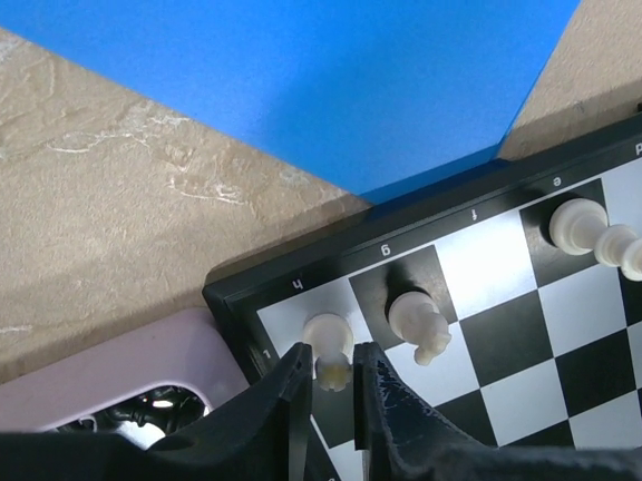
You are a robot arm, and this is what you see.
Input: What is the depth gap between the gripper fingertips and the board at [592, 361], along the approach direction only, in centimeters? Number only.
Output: 2.1
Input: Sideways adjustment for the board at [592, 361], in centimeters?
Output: right by 9.9
